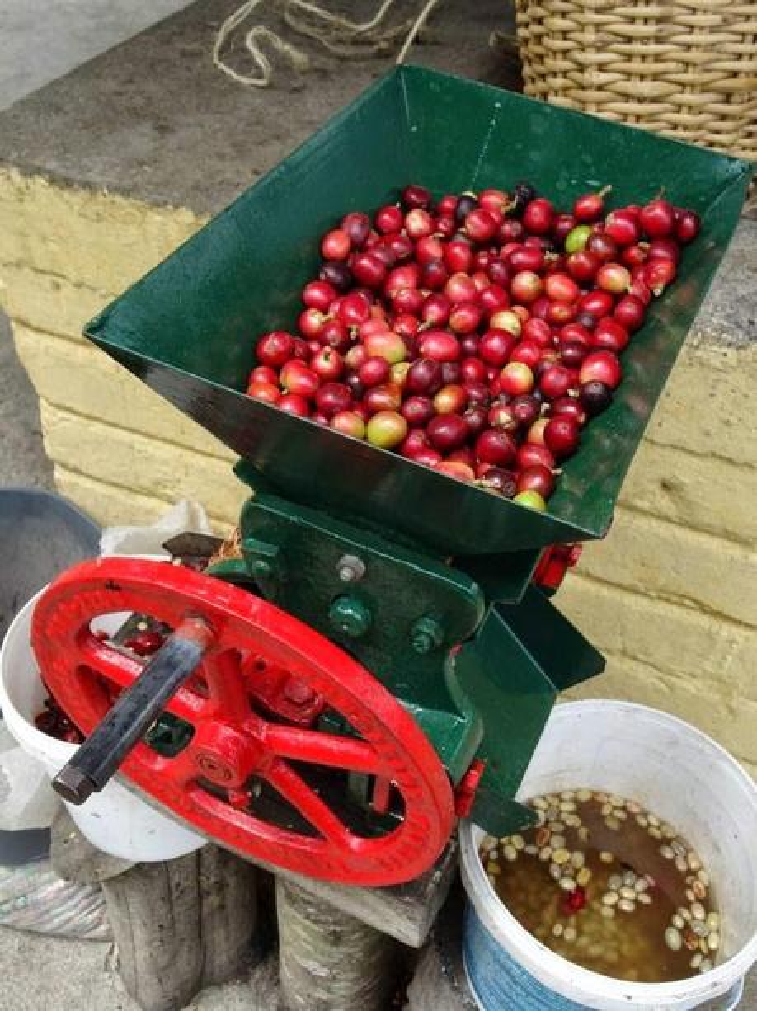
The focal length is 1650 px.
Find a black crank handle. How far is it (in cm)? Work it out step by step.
Pixel: (134, 713)
Edge pixels: (65, 799), (205, 622)
Span in pixels = √((205 - 65)² + (799 - 622)²) = 226 px
Actual span ≈ 11.3 cm
Depth = focal length × actual span / span in pixels = 1650 × 11.3 / 226 = 82.5 cm
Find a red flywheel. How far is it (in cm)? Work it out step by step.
Pixel: (249, 738)
Edge pixels: (51, 586), (441, 850)
Span in pixels = √((441 - 51)² + (850 - 586)²) = 471 px
Actual span ≈ 26.3 cm
Depth = focal length × actual span / span in pixels = 1650 × 26.3 / 471 = 92.1 cm
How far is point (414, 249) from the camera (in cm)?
107.2
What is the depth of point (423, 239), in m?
1.070
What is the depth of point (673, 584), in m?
1.341
